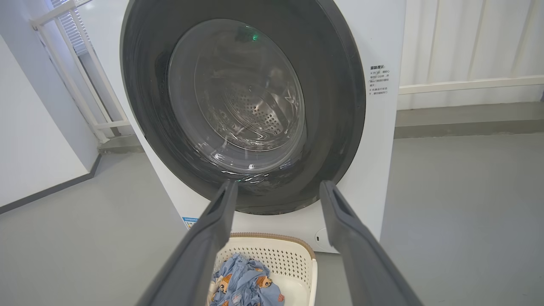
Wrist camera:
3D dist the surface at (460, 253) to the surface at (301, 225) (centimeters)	40.8
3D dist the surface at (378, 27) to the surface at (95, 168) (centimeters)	177.3
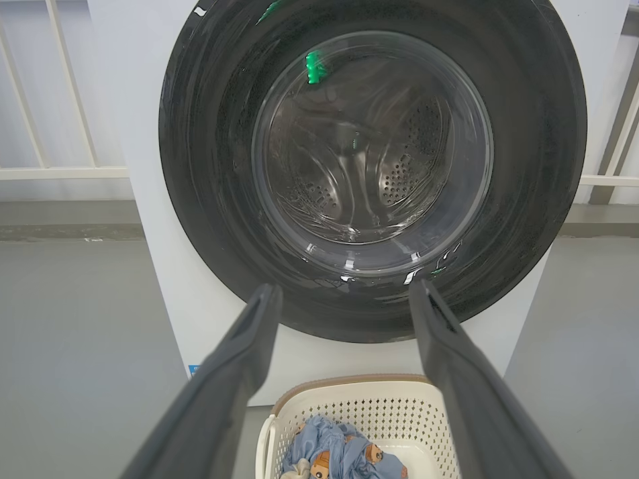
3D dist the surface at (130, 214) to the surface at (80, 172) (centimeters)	20.2
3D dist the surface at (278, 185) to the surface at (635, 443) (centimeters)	73.8
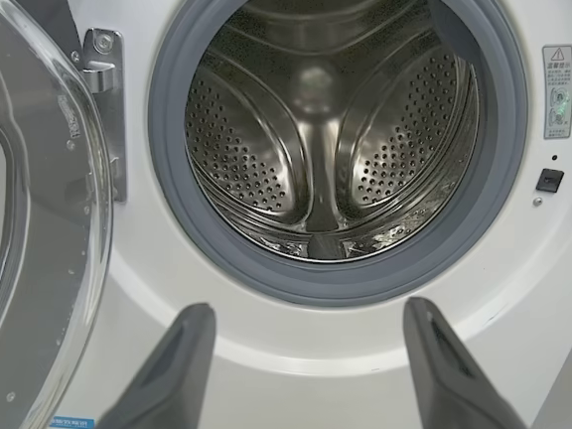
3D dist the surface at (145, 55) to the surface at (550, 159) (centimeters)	34.6
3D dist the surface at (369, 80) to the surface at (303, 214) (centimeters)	22.9
